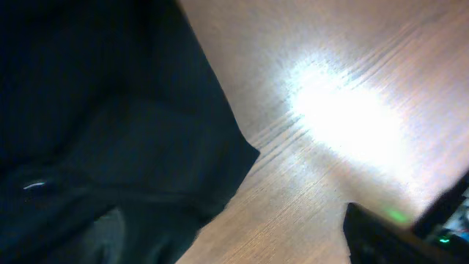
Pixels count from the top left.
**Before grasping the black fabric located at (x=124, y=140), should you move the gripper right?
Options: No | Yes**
No

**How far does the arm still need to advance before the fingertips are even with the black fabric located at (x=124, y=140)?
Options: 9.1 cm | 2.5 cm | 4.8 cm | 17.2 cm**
9.1 cm

